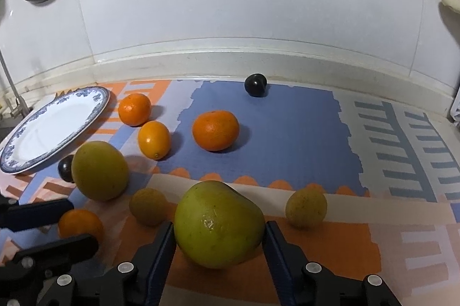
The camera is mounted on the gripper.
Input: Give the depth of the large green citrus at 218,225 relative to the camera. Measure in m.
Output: roughly 0.095 metres
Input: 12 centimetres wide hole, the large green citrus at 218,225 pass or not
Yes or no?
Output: yes
